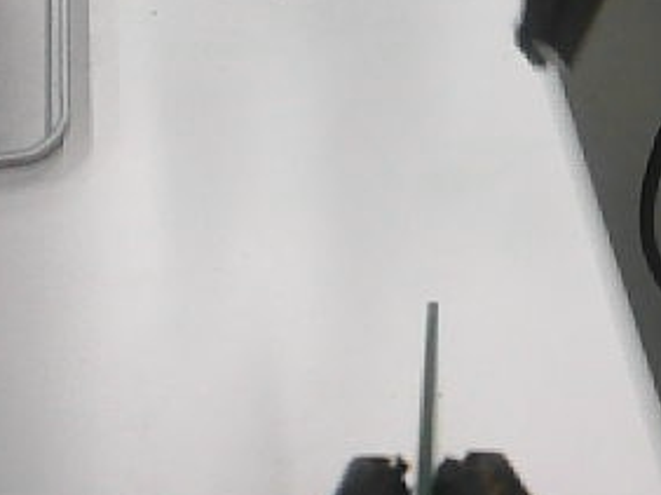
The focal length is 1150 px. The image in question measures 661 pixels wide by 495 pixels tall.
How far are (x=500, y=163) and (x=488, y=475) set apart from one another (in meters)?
0.311

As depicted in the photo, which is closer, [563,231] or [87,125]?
[563,231]

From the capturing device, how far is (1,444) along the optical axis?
0.381 m

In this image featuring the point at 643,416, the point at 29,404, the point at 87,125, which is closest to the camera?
the point at 643,416

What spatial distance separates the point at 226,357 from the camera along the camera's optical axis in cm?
38.7

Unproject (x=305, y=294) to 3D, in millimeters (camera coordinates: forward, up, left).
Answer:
(396, -16, 8)

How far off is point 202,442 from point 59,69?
0.172m

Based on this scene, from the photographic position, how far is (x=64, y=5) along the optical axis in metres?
0.481

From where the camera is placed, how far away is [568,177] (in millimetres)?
408

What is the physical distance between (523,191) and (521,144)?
0.021m

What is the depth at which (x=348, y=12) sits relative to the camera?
0.465 m

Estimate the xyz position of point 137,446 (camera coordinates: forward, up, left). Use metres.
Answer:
(0.374, -0.064, 0.062)

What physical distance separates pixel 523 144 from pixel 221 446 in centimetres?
15.4

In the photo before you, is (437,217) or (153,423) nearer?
(153,423)

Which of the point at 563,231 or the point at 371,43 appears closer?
the point at 563,231

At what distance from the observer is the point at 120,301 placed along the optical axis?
0.405 meters

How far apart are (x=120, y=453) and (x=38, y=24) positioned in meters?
0.195

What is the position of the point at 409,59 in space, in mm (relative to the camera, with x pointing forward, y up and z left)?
(448, 73, -31)

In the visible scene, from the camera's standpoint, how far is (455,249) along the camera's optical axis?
39.8 centimetres

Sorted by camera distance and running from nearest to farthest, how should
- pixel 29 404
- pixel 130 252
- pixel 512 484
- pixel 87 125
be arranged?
1. pixel 512 484
2. pixel 29 404
3. pixel 130 252
4. pixel 87 125

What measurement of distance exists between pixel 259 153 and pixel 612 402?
161mm

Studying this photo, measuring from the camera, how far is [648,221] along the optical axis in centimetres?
45.7

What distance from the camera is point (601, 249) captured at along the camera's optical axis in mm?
391
